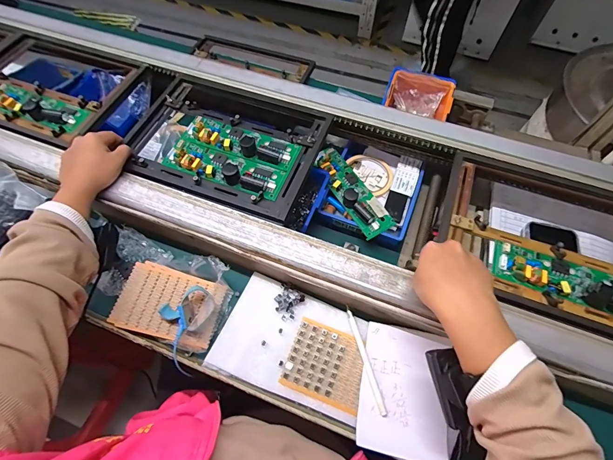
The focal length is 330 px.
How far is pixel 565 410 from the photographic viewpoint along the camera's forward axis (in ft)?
0.853

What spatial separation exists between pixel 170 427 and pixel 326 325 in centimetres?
21.0

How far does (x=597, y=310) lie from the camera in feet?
1.353

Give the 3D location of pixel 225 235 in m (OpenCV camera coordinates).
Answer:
(-0.109, 0.008, 0.443)

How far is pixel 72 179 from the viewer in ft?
1.464

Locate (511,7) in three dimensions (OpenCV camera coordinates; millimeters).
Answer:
(1045, -1134, 1675)

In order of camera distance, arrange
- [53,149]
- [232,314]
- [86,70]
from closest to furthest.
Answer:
[232,314]
[53,149]
[86,70]

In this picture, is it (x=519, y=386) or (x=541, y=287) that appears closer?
(x=519, y=386)

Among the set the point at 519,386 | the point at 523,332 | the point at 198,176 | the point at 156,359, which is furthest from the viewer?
the point at 156,359

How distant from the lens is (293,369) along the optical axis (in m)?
0.417

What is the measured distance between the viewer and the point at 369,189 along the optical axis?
0.591 metres

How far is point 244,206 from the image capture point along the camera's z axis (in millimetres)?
483

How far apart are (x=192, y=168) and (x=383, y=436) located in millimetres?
443

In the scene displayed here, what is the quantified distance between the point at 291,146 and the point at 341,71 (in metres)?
1.662

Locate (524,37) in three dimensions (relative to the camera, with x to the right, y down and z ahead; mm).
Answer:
(1401, -1235, 2113)

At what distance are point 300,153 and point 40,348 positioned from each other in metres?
0.404

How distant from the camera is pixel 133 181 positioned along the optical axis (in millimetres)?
489

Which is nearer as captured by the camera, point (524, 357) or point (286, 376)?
point (524, 357)

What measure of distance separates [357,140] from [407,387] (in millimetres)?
409

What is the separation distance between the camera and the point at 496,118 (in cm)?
178.4

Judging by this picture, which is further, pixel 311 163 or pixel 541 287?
pixel 311 163

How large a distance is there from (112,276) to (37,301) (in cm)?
15.4

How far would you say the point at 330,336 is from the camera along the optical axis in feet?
1.425
